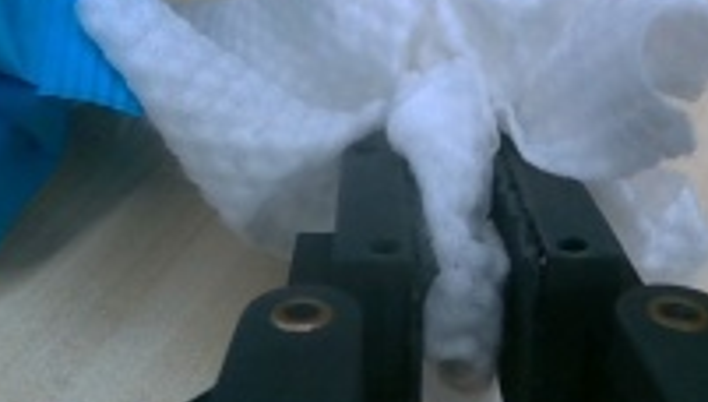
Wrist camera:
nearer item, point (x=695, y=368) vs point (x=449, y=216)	Point (x=695, y=368)
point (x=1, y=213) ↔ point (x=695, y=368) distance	9 cm
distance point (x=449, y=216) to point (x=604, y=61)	3 cm
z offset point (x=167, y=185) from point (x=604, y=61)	4 cm
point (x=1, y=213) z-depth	10 cm
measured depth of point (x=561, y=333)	8 cm
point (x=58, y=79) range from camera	8 cm
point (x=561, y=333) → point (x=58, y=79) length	6 cm
